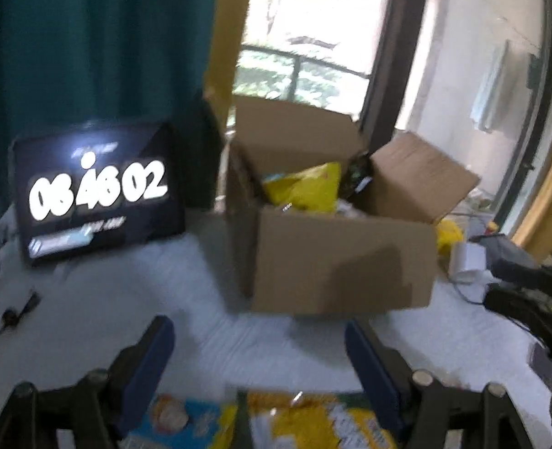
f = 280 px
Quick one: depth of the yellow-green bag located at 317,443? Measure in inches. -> From where the picture was taken, the yellow-green bag located at 317,443 is about 6.9 inches away.
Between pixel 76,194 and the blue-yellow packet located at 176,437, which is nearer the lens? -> Checking the blue-yellow packet located at 176,437 against pixel 76,194, the one with less depth is the blue-yellow packet located at 176,437.
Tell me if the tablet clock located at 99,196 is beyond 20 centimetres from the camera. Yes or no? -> yes
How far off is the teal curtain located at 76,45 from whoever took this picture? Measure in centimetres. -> The teal curtain located at 76,45 sits 23.7 centimetres from the camera.
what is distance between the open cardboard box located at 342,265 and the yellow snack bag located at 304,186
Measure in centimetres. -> Going straight from the open cardboard box located at 342,265 to the yellow snack bag located at 304,186 covers 11.6 centimetres.
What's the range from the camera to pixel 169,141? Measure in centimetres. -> The camera sees pixel 169,141 at a depth of 37.4 centimetres.
